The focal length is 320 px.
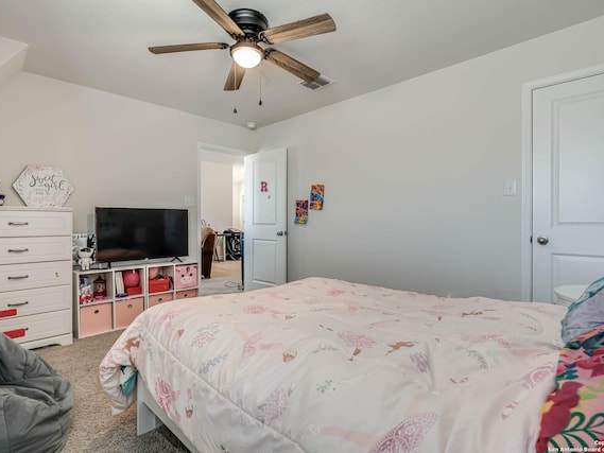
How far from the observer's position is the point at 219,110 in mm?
3917

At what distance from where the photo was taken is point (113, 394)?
5.02ft

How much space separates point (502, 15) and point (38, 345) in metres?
4.28

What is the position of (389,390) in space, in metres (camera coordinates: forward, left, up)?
(0.73, -0.20, -0.38)

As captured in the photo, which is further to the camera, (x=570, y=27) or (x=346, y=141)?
(x=346, y=141)

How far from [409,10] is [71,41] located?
8.09ft

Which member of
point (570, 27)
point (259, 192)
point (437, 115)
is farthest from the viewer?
point (259, 192)

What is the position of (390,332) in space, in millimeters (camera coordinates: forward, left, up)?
(1161, -320, -385)

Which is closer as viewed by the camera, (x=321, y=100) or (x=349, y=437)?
(x=349, y=437)

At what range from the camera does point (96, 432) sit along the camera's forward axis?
1.63 meters

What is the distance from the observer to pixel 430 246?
9.69ft

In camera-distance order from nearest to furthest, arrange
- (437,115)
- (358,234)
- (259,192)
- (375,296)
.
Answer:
(375,296), (437,115), (358,234), (259,192)

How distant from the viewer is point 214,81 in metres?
3.08

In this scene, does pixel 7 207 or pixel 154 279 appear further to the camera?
pixel 154 279

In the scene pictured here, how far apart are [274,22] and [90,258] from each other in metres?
2.70

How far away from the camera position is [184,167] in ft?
13.0

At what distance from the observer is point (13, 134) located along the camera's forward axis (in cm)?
283

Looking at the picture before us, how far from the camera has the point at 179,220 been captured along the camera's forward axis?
3769 millimetres

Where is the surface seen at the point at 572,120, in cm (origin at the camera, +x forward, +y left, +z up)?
(227, -191, 75)

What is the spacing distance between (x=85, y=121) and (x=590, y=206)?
4.41 m

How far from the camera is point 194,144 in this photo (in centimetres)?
406

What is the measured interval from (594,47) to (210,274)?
5990mm

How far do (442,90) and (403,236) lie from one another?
1357 mm
